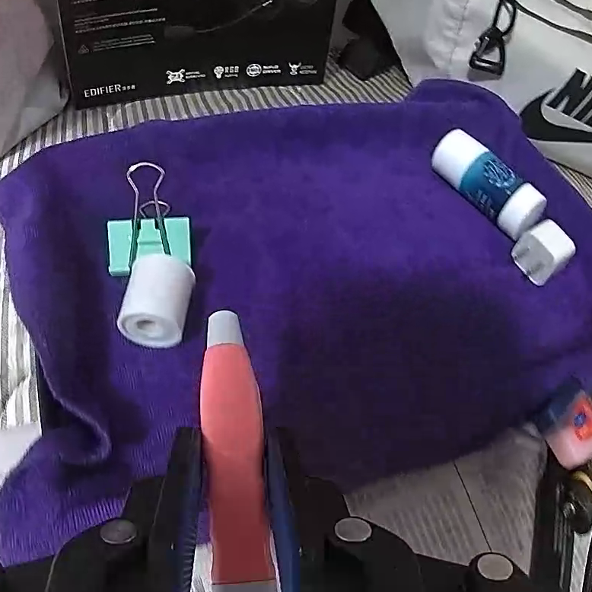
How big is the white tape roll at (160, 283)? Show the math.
Actual size ≈ 4.1 cm
Opposite edges: (145, 345), (168, 254)
Size in pixels = √((168 − 145)² + (345 − 254)²) = 94 px
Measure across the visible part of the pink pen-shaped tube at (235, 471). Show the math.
Actual size ≈ 1.3 cm
Opposite edges: (208, 474), (262, 469)
Size in pixels = √((262 − 208)² + (474 − 469)²) = 54 px
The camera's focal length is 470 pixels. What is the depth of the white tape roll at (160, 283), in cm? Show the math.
Depth = focal length × actual size / size in pixels = 470 × 4.1 / 94 = 20.5 cm
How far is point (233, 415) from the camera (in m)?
0.119
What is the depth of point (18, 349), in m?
0.213
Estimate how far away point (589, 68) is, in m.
0.243
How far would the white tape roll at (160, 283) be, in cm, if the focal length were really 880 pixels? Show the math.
Depth = focal length × actual size / size in pixels = 880 × 4.1 / 94 = 38.4 cm
